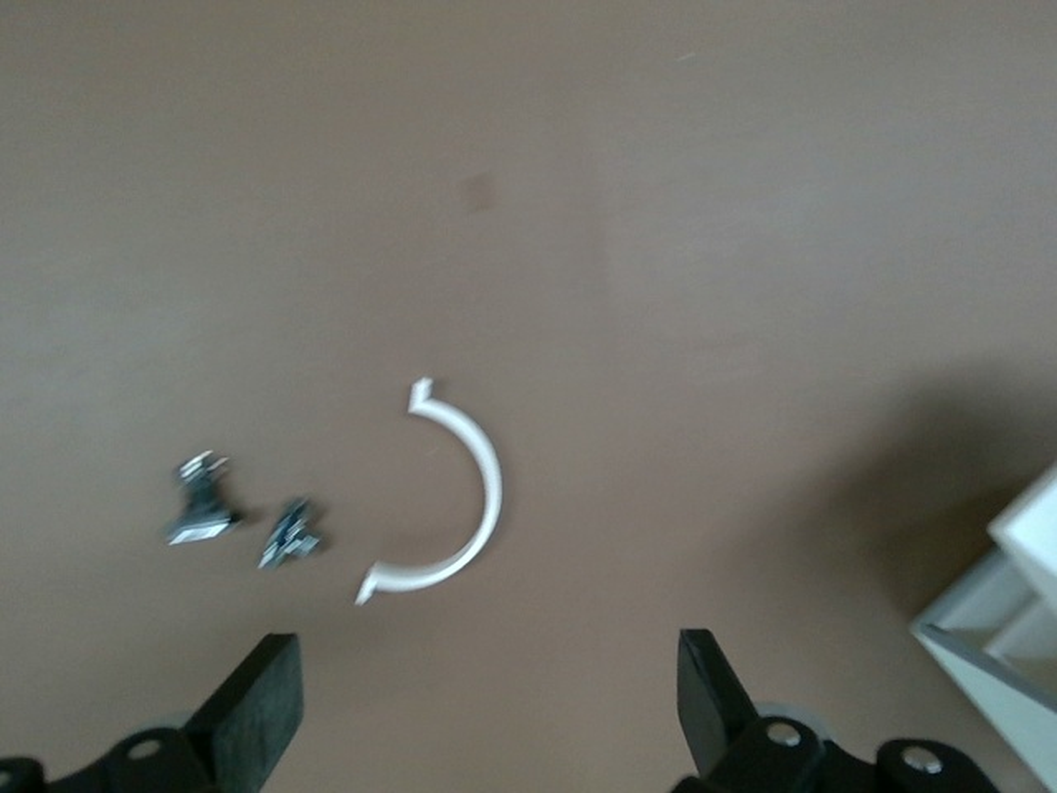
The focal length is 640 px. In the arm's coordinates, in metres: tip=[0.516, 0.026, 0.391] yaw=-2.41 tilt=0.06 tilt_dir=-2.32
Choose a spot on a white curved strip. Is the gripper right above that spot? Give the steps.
White curved strip: at (383, 577)
Going straight down, the gripper lands at: (497, 437)
Gap right in the image ≈ -0.101 m
Gap up in the image ≈ -0.117 m
Image right, in the arm's axes = (cos(yaw), sin(yaw)) = (cos(-2.41), sin(-2.41)) = (-0.744, -0.668)
Image up, in the arm's axes = (-sin(yaw), cos(yaw)) = (0.668, -0.744)
Move = gap right × image right + gap up × image up = -0.101 × (-0.744, -0.668) + (-0.117) × (0.668, -0.744) = (-0.003, 0.155) m
Target = tip + move = (0.516, 0.026) + (-0.003, 0.155) = (0.513, 0.181) m
Length of the move = √((-0.003)² + 0.155²) = 0.155 m
Lined up (within 0.02 m)? 0.155 ≥ 0.02, so no
